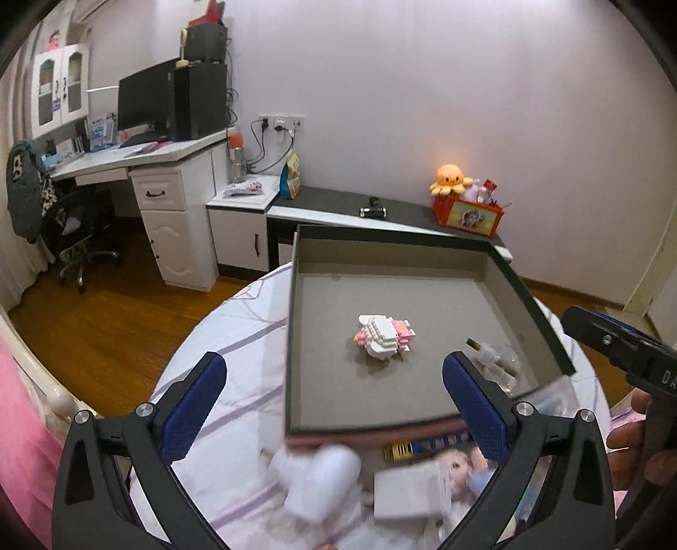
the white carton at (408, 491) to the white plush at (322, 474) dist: 6.1 centimeters
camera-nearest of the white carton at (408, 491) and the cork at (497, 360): the white carton
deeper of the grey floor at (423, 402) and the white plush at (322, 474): the grey floor
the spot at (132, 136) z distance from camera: 111.8 centimeters
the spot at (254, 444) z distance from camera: 16.5 centimeters
